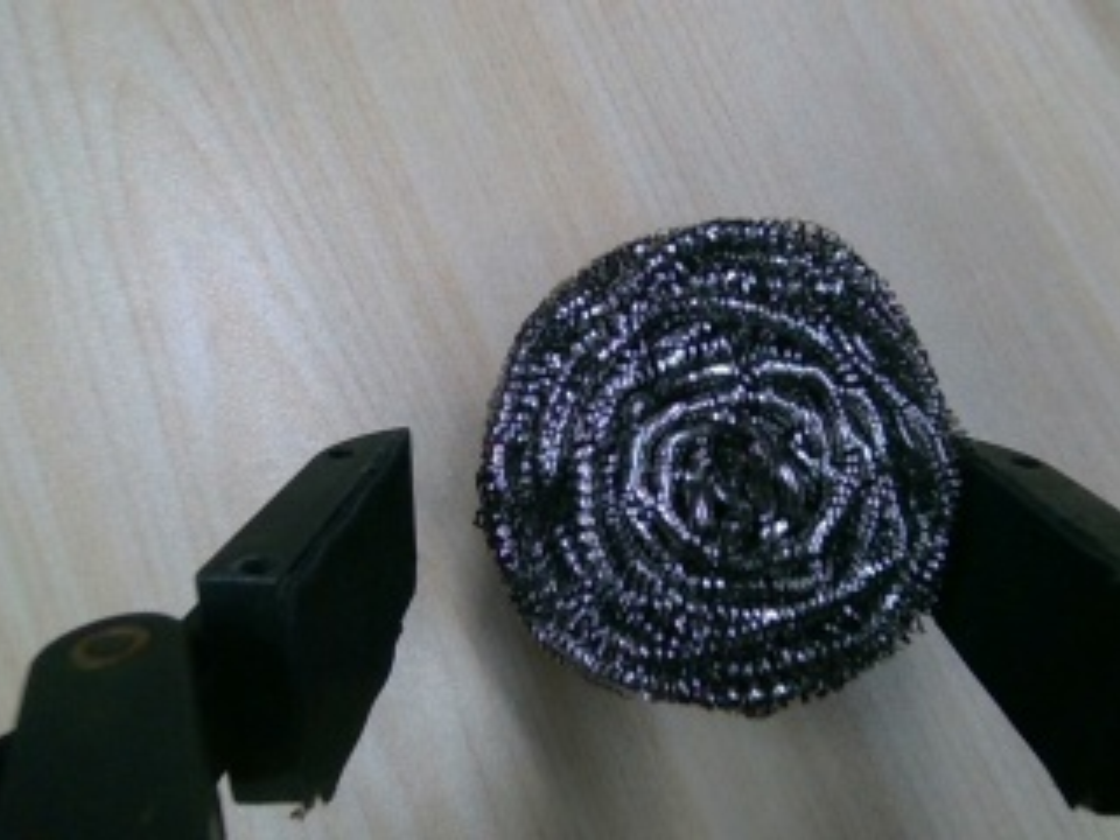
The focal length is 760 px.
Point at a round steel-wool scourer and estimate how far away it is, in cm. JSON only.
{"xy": [722, 484], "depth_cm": 8.5}
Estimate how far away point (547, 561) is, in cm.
8.8
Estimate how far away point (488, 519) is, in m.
0.09
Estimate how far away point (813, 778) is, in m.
0.12
